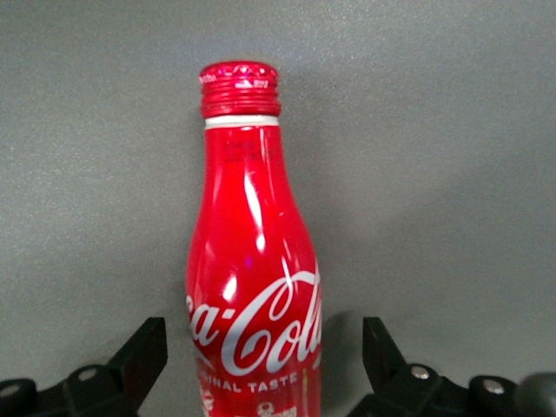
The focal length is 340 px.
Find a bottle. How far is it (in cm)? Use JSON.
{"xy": [254, 280], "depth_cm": 11.1}
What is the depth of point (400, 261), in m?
0.16
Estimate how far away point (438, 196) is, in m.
0.16
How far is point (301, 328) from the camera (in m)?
0.12
